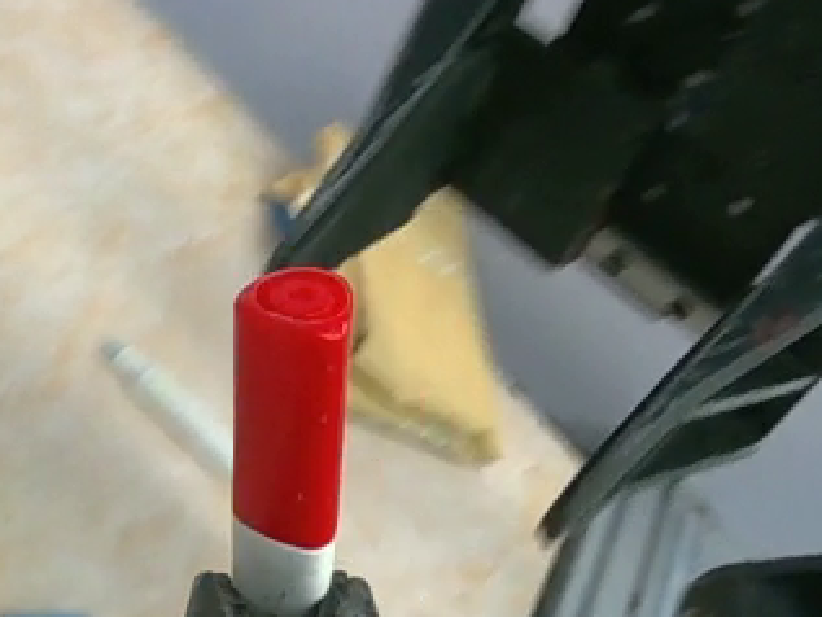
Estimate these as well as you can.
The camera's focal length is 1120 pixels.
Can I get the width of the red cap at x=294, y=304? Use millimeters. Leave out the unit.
12
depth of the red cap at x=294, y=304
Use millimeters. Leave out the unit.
114
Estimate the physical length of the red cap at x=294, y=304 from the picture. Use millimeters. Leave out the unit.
30
